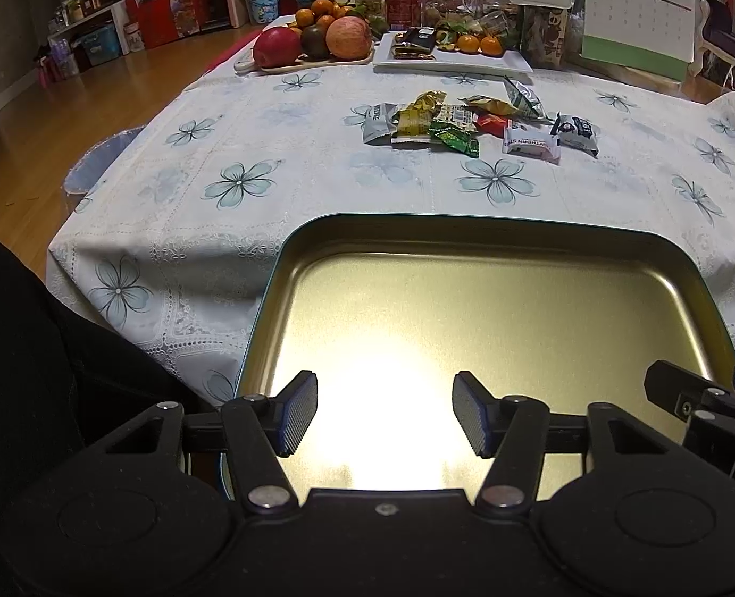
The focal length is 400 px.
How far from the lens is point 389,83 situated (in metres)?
0.515

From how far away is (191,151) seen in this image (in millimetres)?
433

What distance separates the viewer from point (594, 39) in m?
0.501

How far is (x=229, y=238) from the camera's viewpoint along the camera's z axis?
0.326 m

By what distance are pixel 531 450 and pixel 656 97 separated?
76.2 cm

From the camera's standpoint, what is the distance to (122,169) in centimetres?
43.2

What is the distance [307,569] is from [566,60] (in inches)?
31.74

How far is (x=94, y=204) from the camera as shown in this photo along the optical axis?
390 millimetres

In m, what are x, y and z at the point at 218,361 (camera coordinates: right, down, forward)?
(-0.131, 0.055, 0.328)

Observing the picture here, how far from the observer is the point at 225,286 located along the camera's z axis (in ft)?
1.156

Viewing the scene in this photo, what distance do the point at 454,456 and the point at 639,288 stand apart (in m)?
0.195

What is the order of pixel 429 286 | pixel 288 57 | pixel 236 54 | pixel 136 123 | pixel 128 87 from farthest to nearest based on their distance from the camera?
pixel 128 87 → pixel 136 123 → pixel 236 54 → pixel 288 57 → pixel 429 286

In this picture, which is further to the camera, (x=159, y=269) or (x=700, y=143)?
(x=700, y=143)

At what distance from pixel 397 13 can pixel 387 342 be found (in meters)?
0.722

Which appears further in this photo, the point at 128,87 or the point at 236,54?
the point at 128,87

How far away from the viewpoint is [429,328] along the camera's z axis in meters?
0.252

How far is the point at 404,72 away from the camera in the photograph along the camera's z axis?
538mm

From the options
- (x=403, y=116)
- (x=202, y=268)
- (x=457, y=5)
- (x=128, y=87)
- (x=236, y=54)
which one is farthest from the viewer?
(x=128, y=87)

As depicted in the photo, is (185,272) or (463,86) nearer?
(185,272)

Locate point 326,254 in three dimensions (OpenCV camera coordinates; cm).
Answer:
(-3.1, -3.2, 29.3)

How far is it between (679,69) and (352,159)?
0.703 m

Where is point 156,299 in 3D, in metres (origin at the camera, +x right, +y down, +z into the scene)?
(-0.212, 0.002, 0.358)

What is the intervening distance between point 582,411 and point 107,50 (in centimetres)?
367.7
